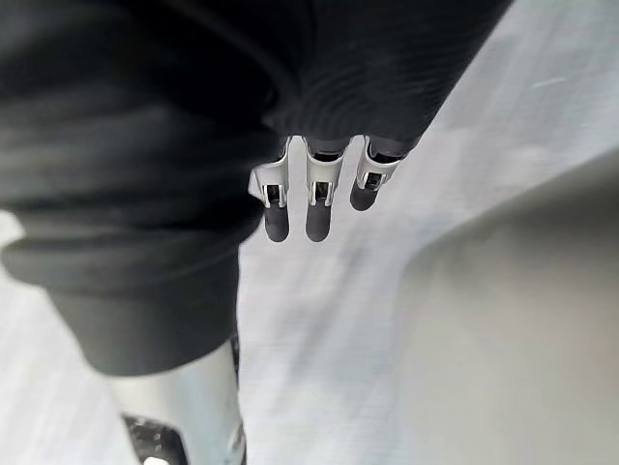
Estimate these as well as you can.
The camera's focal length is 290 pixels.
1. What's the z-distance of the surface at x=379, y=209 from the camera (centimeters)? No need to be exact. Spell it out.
fifty-three centimetres
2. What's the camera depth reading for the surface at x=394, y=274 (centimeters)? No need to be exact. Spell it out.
fifty-one centimetres
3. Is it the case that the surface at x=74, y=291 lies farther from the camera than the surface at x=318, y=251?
no
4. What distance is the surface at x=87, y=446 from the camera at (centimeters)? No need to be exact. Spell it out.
eighty-three centimetres
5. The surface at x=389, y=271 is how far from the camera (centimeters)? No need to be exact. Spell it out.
fifty-one centimetres
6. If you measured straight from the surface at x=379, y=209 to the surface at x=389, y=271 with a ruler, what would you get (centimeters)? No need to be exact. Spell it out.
eleven centimetres
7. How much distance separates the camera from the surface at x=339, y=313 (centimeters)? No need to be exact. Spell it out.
fifty-four centimetres
